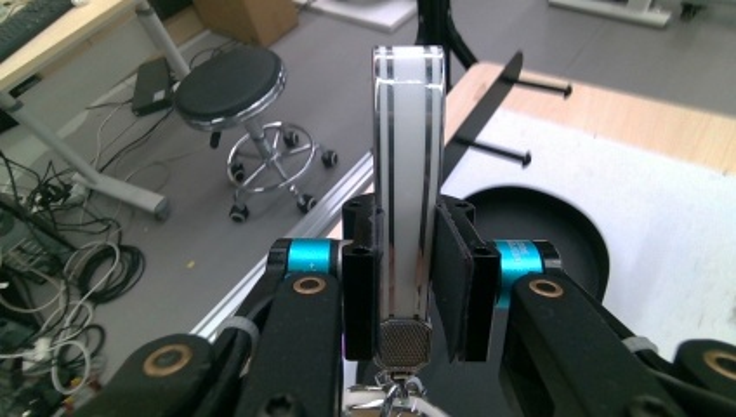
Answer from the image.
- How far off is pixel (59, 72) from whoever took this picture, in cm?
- approximately 141.1 cm
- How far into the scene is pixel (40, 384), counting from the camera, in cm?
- approximately 101.2 cm
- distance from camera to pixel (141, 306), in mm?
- approximately 1131 mm
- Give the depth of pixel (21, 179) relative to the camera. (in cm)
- approximately 151.6 cm
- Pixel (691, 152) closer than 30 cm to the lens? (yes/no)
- no
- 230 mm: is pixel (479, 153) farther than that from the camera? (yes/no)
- yes
